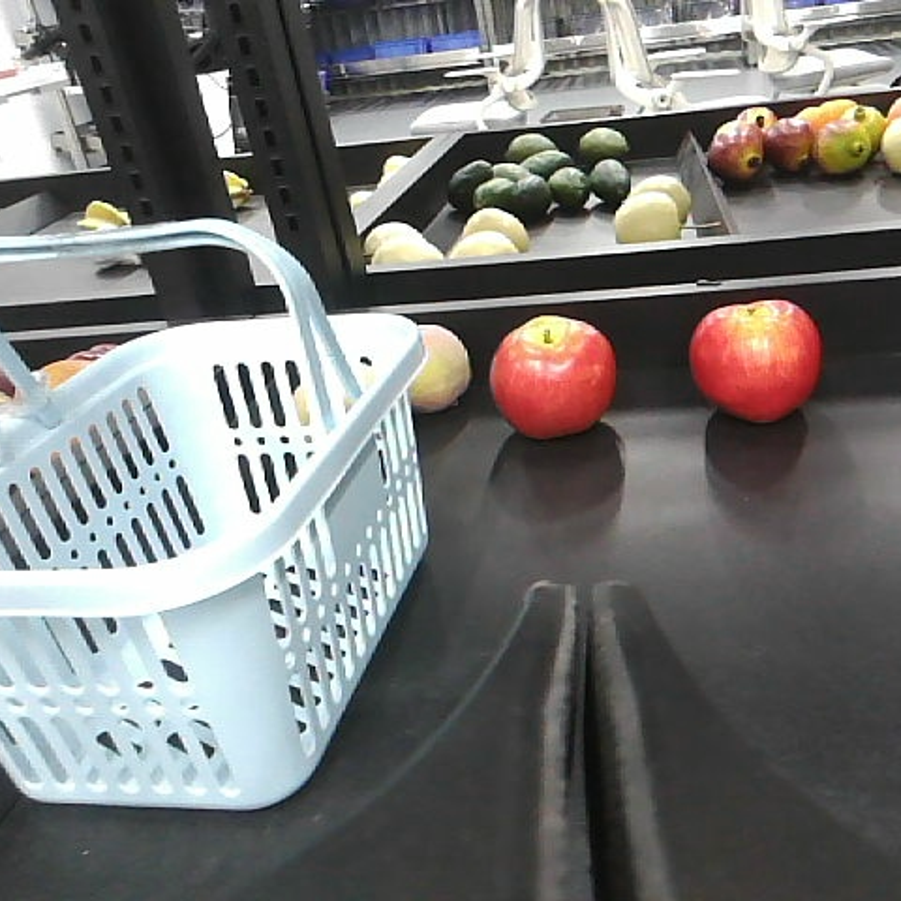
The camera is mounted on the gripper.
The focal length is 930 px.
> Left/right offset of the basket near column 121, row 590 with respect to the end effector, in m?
Just about 0.163m left.
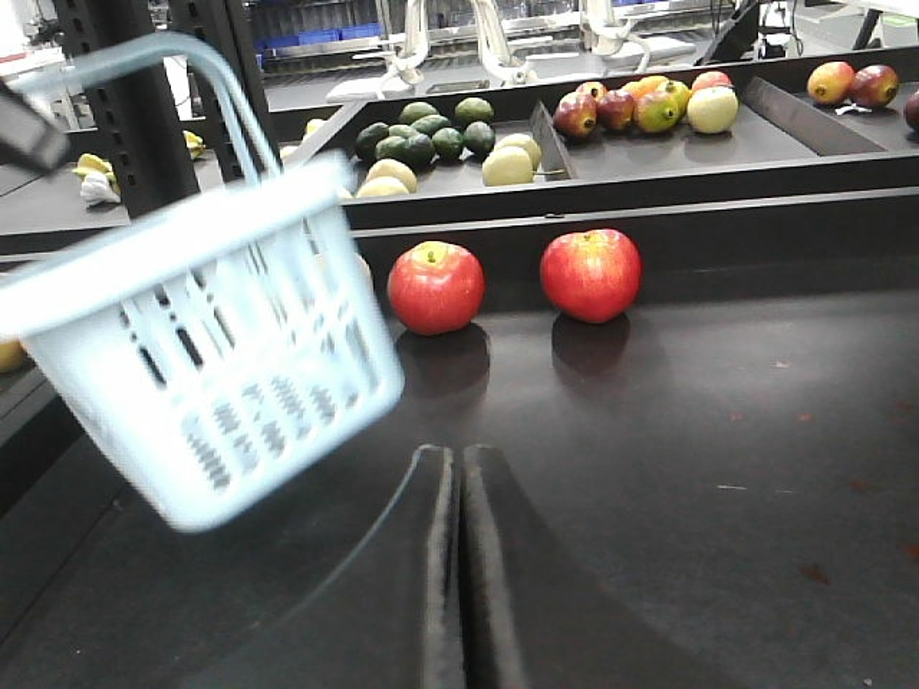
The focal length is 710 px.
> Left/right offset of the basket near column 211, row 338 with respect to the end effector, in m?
Just about 0.128m left.
